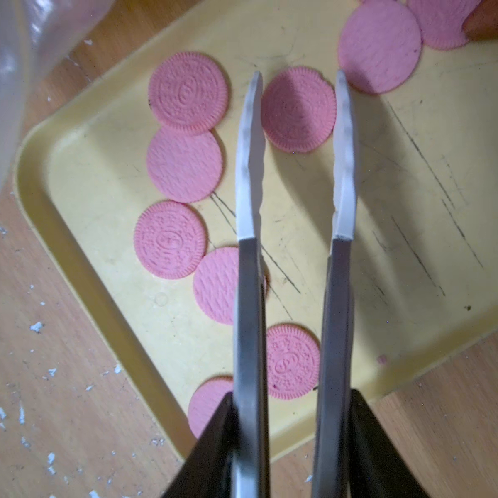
1. Is the yellow tray at pixel [484, 216] leftward or rightward of the gripper? Reply in plain English.
Confirmed: right.
2. How far in front of the tool tip does the yellow tray at pixel [484, 216] sit along the approach axis, ignoring sideways offset? Reply in plain English.
87 mm in the pointing direction.
3. Before grasping, in my camera's picture, do I need to go up or down to point straight at the yellow tray at pixel [484, 216]? Reply in plain English.
Go up.
